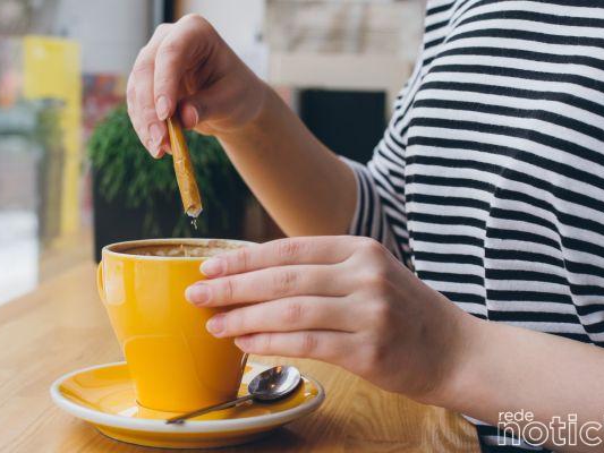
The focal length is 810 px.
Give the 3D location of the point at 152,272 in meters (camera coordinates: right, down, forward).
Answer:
(-0.10, 0.03, 0.54)

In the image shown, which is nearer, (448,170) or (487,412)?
(487,412)

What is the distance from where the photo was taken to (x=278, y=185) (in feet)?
3.22

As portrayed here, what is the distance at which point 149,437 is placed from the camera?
53 centimetres

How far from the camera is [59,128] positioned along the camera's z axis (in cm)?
203

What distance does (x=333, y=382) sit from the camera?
2.35 ft

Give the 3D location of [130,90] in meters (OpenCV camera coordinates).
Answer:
(-0.16, -0.13, 0.75)

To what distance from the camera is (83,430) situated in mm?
563

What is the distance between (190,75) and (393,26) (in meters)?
1.35

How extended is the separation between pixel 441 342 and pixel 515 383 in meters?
0.07

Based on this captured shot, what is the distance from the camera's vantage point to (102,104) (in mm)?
2014

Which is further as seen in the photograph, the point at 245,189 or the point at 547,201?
the point at 245,189

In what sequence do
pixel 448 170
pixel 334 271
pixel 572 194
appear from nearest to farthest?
pixel 334 271 → pixel 572 194 → pixel 448 170

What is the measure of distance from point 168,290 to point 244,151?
0.42 meters

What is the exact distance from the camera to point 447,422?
63cm

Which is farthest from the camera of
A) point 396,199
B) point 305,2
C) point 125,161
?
point 305,2

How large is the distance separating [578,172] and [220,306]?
373 mm

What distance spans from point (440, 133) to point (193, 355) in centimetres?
43

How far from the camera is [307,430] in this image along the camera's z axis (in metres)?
0.58

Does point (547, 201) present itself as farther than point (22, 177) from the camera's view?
No

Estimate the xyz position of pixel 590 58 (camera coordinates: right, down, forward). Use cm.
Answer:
(27, -15, 74)

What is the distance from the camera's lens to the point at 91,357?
2.51 feet

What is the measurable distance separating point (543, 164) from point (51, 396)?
47 cm
